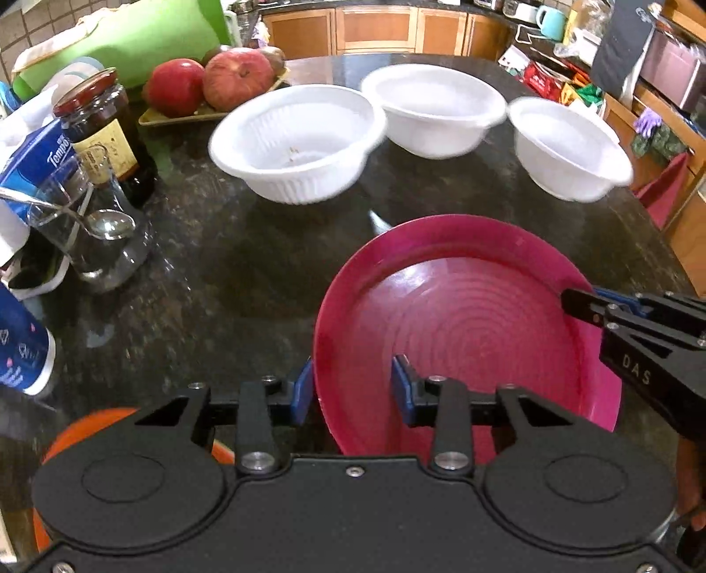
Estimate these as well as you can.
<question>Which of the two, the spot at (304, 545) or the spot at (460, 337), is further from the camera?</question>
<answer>the spot at (460, 337)</answer>
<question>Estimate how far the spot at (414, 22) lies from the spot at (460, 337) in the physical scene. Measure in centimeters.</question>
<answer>roughly 254.8 cm</answer>
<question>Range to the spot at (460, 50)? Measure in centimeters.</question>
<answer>roughly 200.0 cm</answer>
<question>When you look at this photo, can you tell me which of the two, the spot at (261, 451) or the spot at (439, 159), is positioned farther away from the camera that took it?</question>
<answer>the spot at (439, 159)</answer>
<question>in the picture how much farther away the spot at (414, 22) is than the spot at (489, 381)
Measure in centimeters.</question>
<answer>roughly 161.9 cm</answer>
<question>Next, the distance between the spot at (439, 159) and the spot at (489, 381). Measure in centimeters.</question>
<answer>roughly 20.7 cm</answer>
